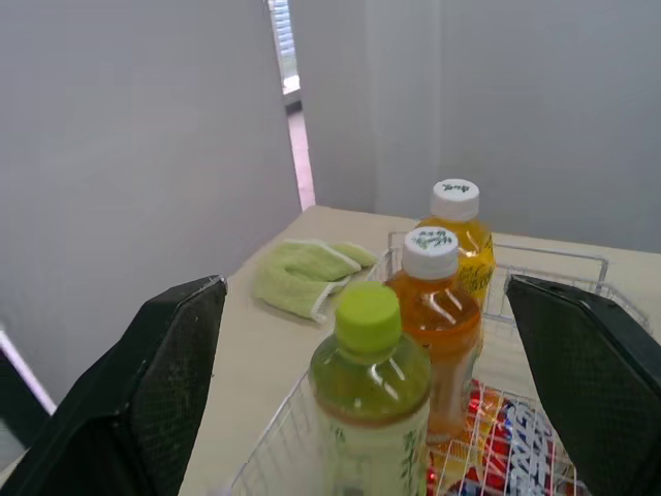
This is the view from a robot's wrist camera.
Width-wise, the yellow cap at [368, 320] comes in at 29 mm.
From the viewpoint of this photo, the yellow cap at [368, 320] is 181 mm away.
